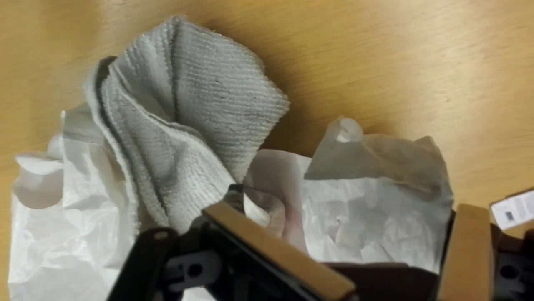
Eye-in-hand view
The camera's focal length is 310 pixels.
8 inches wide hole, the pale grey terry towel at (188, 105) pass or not Yes
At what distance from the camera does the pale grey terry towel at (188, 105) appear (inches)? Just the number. 9.5
